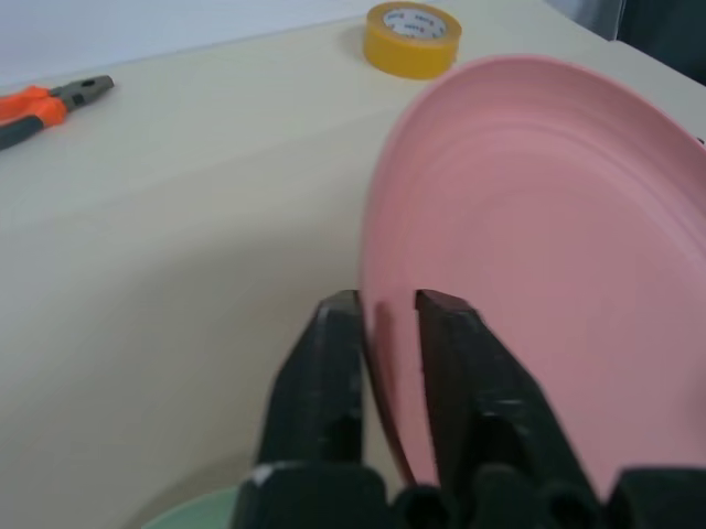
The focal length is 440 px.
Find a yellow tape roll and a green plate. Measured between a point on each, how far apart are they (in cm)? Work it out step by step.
Yellow tape roll: at (413, 38), depth ≈ 45.9 cm
Green plate: at (210, 511), depth ≈ 19.6 cm
Gap across the image ≈ 37.8 cm
Depth gap = 45.9 − 19.6 = 26.3 cm
Distance = √(gap across the image² + depth gap²) = √(37.8² + 26.3²) = 46.0 cm
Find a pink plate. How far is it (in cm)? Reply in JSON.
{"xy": [537, 195], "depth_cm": 16.5}
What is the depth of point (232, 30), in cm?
47.5
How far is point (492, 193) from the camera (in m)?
0.16
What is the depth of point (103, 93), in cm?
39.5
